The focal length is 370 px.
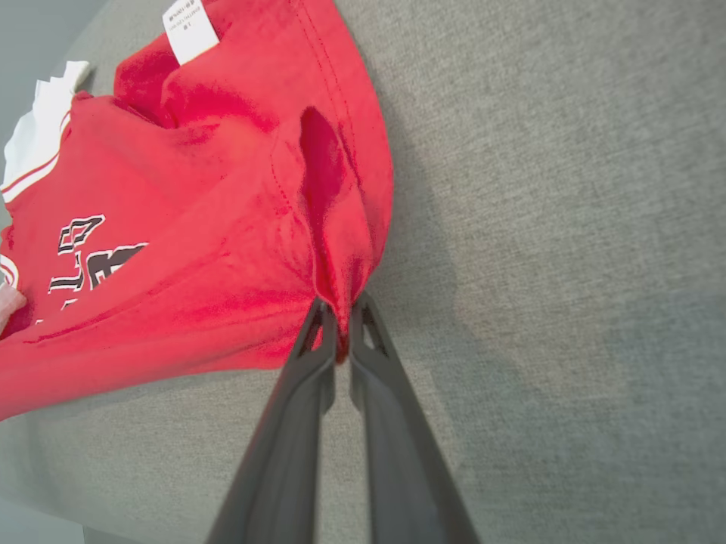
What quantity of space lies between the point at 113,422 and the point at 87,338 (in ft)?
0.245

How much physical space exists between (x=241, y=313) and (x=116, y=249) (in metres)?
0.115

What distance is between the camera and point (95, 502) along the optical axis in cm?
26.1

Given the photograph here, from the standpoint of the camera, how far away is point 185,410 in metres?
0.200

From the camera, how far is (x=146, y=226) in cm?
20.1

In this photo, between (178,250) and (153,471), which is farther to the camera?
(153,471)

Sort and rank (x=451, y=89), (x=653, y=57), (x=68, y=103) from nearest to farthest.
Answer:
1. (x=653, y=57)
2. (x=451, y=89)
3. (x=68, y=103)

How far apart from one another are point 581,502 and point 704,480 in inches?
1.31

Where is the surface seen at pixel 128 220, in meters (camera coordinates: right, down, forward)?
(-0.141, -0.031, 0.212)

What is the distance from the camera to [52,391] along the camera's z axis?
0.700ft

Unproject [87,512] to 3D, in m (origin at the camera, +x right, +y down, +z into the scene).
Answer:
(-0.217, 0.191, 0.270)

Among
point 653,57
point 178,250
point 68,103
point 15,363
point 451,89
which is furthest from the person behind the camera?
point 68,103

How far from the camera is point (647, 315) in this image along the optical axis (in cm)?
11.3

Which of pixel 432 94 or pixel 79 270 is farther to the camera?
pixel 79 270

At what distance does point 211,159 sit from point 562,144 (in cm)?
14.8

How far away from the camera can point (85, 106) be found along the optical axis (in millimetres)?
223

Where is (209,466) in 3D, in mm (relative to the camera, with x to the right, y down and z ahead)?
(-83, 106, 195)

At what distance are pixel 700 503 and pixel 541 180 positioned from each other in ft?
0.339

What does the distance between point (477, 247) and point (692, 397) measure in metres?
0.072

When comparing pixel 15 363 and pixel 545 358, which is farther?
pixel 15 363

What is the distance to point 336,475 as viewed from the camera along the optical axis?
0.159m

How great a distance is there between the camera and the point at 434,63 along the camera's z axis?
143 mm

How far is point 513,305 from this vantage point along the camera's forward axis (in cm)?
12.8
